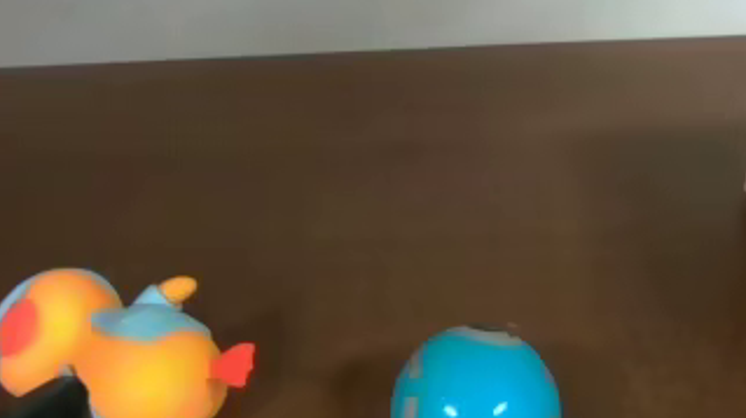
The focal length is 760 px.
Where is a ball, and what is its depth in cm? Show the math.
Position in the image: (473, 391)
Edge pixels: (391, 415), (560, 415)
Apparent span = 560 - 391 = 169 px
Actual span: about 5.6 cm
Depth = focal length * actual span / apparent span = 760 * 5.6 / 169 = 25.2 cm
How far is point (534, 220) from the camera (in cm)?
41.4
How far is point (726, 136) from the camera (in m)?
0.482
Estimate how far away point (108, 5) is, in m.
0.604
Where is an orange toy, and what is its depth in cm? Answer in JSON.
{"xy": [141, 353], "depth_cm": 27.3}
